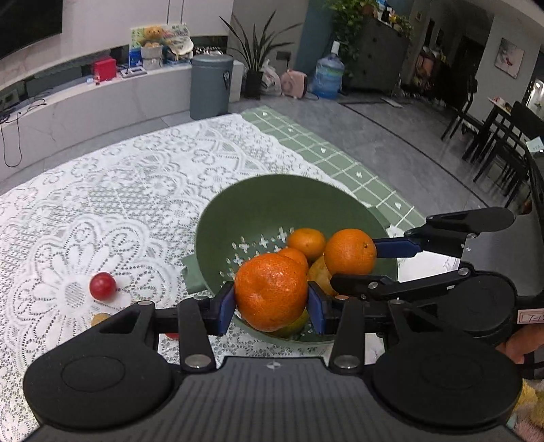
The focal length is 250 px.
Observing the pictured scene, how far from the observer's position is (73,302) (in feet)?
0.705

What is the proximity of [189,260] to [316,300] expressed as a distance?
11.5cm

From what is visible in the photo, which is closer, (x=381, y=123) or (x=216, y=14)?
(x=216, y=14)

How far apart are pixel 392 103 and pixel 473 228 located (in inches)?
129.92

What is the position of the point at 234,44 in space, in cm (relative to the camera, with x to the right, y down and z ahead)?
(-29.8, -139.2, 155.0)

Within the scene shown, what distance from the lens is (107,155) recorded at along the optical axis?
40.4 cm

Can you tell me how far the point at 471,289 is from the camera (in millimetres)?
105

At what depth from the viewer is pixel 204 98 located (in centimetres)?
132.4

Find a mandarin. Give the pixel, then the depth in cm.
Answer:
(270,291), 13.1 cm

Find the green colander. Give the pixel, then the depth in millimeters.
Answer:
(272, 201), 305 millimeters

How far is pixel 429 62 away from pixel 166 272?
5.326 meters

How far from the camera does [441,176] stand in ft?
5.135

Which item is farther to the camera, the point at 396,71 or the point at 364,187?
the point at 396,71

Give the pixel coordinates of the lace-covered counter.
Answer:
(119, 177)

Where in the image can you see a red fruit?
(102,285)

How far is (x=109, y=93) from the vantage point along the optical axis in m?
1.061

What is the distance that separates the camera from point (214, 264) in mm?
242

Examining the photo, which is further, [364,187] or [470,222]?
[364,187]

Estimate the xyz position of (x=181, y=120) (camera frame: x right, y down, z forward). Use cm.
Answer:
(-57.2, -67.0, 141.6)

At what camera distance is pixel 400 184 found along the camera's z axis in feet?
4.344

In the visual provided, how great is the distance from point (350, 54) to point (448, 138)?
1506 millimetres
